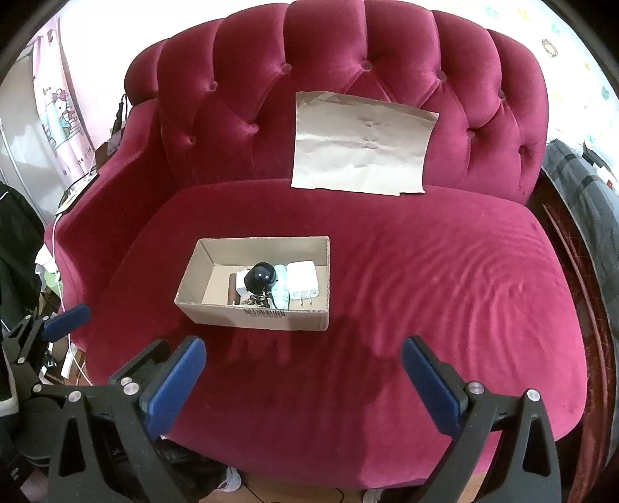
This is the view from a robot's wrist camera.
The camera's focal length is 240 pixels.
How far away does the spot at pixel 118,293 sit from the point where this was shot? [cm] Number only. -> 39.0
The black round gadget near 261,274 is how far from the camera? [cm] Number only. -> 33.2
Tell me which of the creased brown paper sheet near 364,143 and the white plug adapter near 304,284 sits nearer to the lens. -> white plug adapter
What's the camera depth reading for the pale bottle near 281,291? [cm] Number only. -> 34.5
How far into the scene is the open cardboard box near 194,308, counting from the camera? [cm] Number only. -> 30.1
Distance of the crimson velvet sofa near 426,310 from the lens? [cm] Number only. -> 32.9
Are the camera and the spot at pixel 300,177 separated by more than 20 centimeters? -> Yes
Is the distance from the camera to the spot at pixel 414,140 greater than the distance to the spot at pixel 278,363? -> Yes
